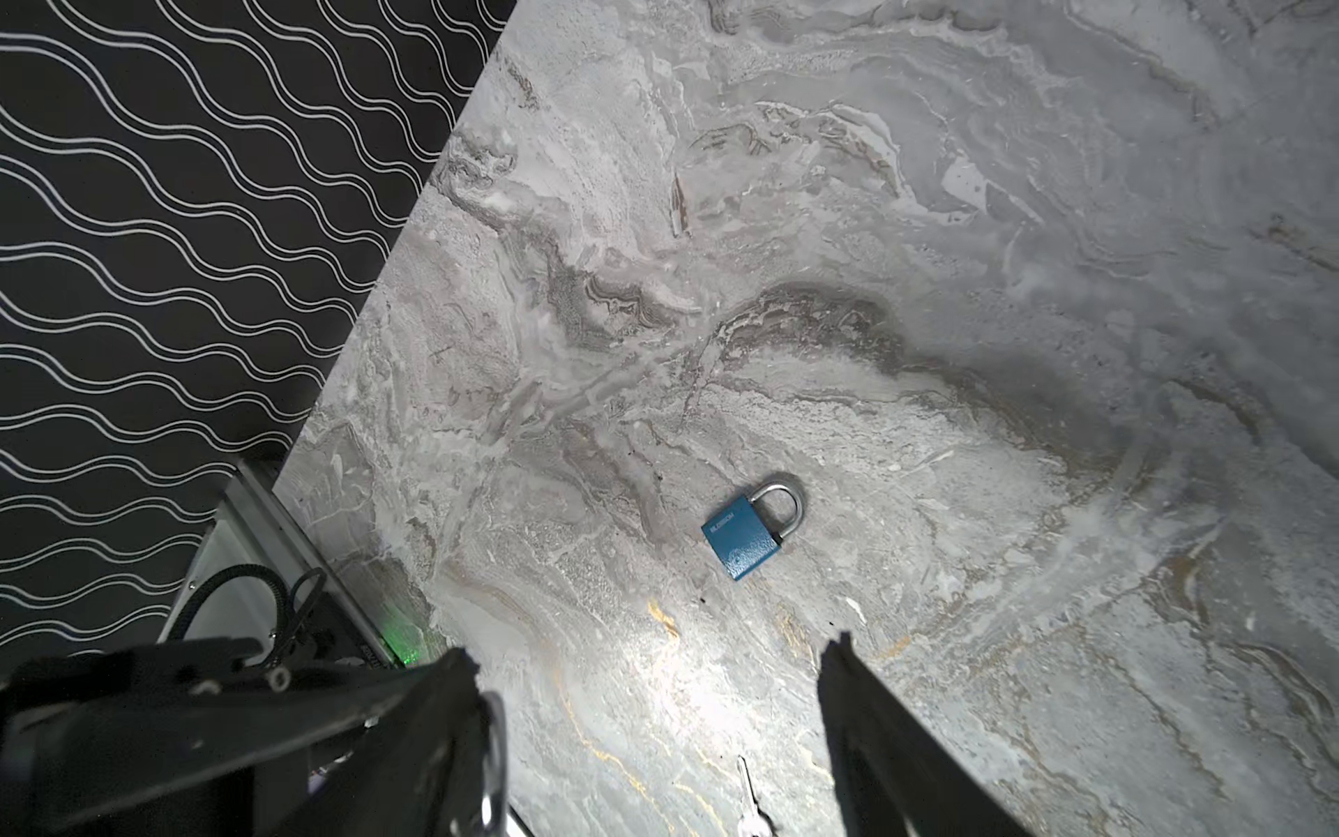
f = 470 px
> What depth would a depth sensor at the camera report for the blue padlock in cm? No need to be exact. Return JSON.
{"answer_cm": 29}
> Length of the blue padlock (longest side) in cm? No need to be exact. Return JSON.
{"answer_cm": 6}
